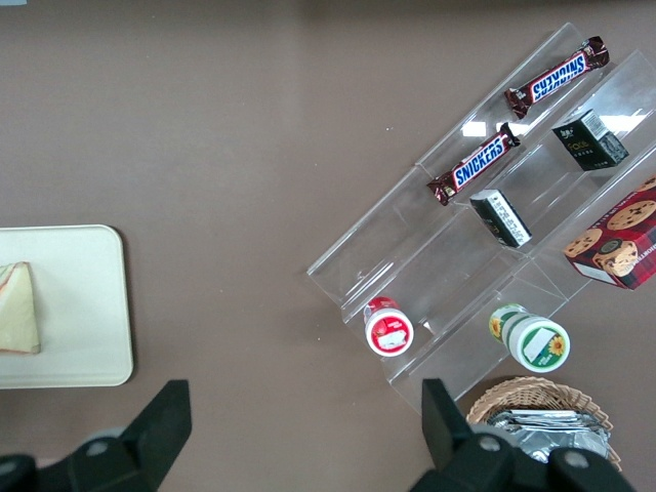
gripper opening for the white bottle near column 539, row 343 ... 4.6 centimeters
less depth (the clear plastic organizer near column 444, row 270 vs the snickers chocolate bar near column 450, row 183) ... the snickers chocolate bar
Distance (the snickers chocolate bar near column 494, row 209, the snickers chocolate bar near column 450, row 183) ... 8.9 centimeters
